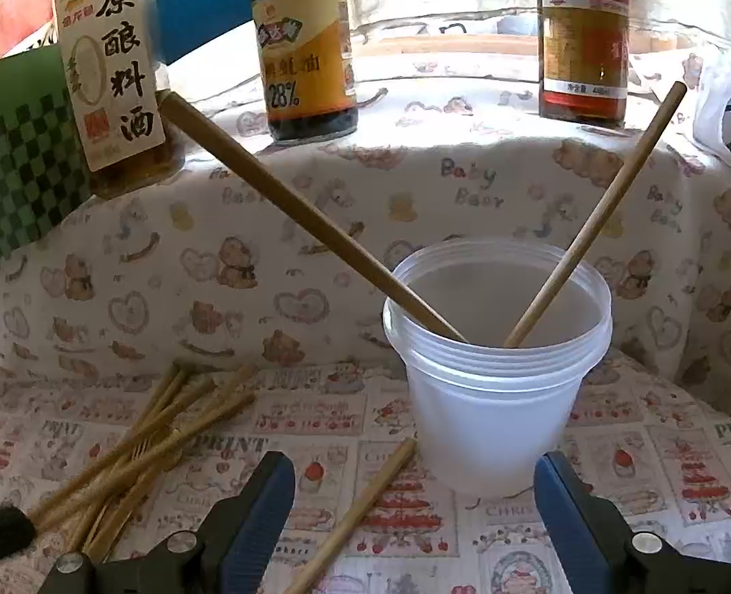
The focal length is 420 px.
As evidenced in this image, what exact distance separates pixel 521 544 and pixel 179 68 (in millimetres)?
368

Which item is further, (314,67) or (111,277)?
(111,277)

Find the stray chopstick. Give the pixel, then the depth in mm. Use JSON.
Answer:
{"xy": [333, 551], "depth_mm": 174}

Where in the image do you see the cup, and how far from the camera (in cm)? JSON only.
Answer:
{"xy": [498, 393], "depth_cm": 13.9}

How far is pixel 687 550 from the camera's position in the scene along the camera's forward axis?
0.13 metres

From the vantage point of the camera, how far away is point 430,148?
0.22 m

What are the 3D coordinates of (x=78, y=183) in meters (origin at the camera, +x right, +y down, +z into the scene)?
(-0.219, -0.091, 0.258)

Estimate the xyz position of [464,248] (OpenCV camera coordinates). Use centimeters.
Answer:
(4.9, -2.5, 20.7)

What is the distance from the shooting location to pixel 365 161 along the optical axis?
22.1 centimetres

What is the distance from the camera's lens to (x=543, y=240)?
0.23 metres

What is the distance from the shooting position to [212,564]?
0.213 feet

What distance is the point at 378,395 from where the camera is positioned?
0.876 feet

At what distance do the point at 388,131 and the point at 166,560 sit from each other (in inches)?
9.47

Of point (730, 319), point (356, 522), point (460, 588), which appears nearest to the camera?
point (460, 588)

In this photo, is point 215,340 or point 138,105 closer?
point 138,105

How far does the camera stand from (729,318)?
25.0cm

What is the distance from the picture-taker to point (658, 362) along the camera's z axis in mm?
253

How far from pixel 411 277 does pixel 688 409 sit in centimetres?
21.5

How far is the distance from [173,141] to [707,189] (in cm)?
34.8
